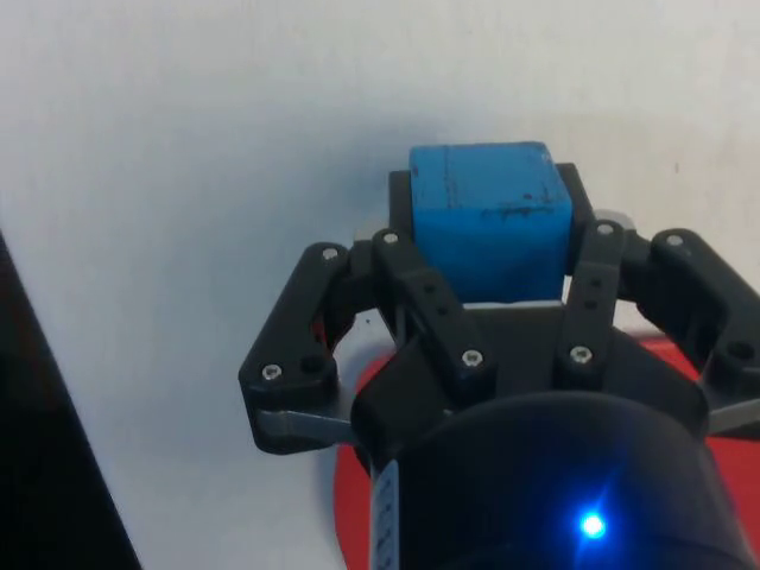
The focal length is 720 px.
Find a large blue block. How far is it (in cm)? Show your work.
Location: (468, 236)
Edge pixels: (414, 226), (570, 220)
Apparent size = √((570 - 414)² + (226 - 220)²) = 156 px
Physical size ≈ 4.1 cm
Depth = focal length · physical size / apparent size = 720 · 4.1 / 156 = 18.9 cm
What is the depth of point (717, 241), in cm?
35.6
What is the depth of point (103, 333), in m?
0.40
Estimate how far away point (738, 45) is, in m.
0.30
